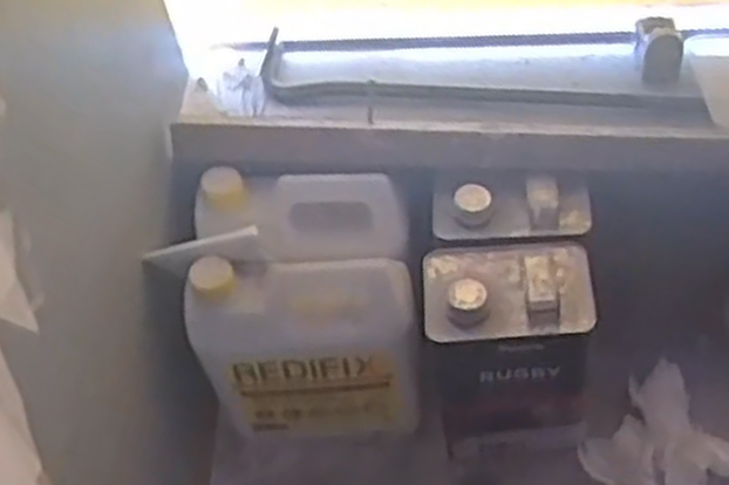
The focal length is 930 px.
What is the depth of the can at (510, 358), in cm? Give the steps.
Opposite edges: (510, 245), (510, 441)
Physical size ~ 20.0 cm
Apparent size = 441 - 245 = 196 px
Distance from the camera = focal length * physical size / apparent size = 930 * 20.0 / 196 = 94.9 cm
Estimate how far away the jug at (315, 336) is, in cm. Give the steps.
Opposite edges: (188, 339), (418, 339)
Physical size ~ 23.6 cm
Apparent size = 418 - 188 = 230 px
Distance from the camera = focal length * physical size / apparent size = 930 * 23.6 / 230 = 95.4 cm
